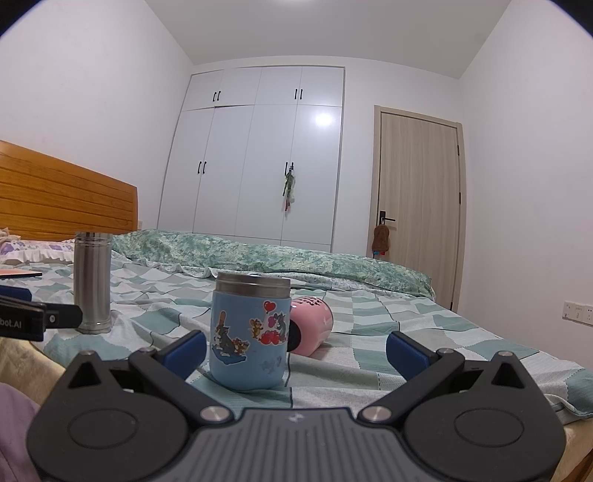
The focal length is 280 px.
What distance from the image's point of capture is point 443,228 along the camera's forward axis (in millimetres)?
2216

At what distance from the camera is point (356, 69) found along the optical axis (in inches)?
88.94

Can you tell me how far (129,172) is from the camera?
1943 millimetres

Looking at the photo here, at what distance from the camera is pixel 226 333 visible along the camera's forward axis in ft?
0.80

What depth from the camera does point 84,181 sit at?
1.39 metres

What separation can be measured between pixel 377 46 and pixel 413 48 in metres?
0.36

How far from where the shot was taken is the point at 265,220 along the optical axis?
7.788 feet

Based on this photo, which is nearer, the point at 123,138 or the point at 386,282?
the point at 386,282

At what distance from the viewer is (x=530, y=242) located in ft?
4.23

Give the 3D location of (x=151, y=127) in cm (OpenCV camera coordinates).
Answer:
(-138.2, -130.9, 209.1)

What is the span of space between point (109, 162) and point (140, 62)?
0.99 meters

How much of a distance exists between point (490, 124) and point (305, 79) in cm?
181.2

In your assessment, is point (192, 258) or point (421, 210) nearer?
point (192, 258)

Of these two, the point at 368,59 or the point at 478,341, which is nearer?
the point at 478,341

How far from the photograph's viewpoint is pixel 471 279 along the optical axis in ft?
6.75

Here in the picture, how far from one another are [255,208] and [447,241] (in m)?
1.75

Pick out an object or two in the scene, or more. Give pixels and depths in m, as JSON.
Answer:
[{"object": "pink cup", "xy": [313, 326], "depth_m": 0.355}, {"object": "blue cup", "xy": [249, 334], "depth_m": 0.242}]

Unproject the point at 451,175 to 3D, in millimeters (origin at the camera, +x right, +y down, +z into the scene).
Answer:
(1426, -848, 2195)
